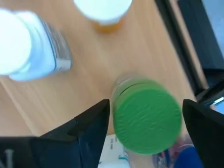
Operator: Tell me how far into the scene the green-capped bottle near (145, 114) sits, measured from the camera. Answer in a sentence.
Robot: It's about 9.3 cm away.
